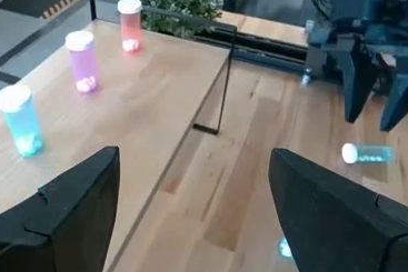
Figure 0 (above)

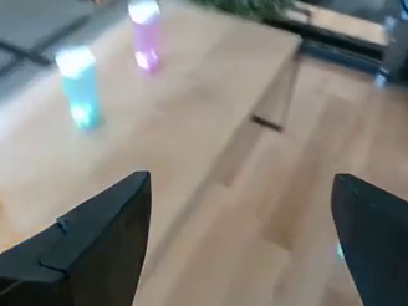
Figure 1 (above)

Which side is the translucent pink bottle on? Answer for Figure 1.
left
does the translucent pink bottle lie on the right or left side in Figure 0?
left
